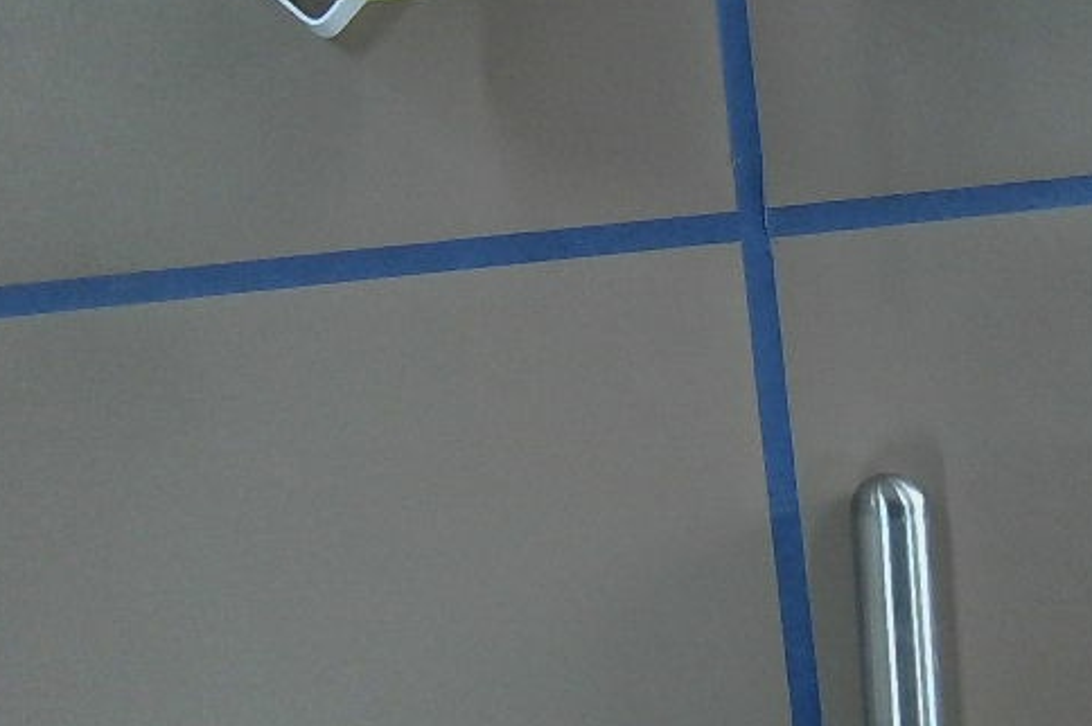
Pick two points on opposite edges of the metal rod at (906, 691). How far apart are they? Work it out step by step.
True size ≈ 2.5 cm
Edges: (865, 694), (941, 689)
Apparent size = √((941 - 865)² + (694 - 689)²) = 76 px
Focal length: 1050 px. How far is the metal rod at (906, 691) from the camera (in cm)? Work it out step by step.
Depth = focal length · true size / apparent size = 1050 · 2.5 / 76 = 34.5 cm
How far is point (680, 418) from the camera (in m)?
0.335
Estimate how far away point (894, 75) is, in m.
0.337
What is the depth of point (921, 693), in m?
0.331
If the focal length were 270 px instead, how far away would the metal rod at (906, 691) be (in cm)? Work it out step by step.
Depth = focal length · true size / apparent size = 270 · 2.5 / 76 = 8.9 cm
